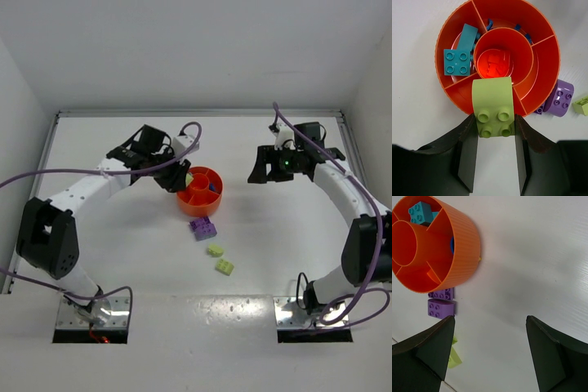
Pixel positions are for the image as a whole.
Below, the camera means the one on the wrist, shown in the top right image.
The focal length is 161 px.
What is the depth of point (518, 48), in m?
0.20
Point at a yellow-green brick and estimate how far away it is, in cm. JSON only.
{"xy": [493, 101], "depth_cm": 12.8}
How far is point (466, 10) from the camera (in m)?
0.18
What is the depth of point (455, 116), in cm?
27.9
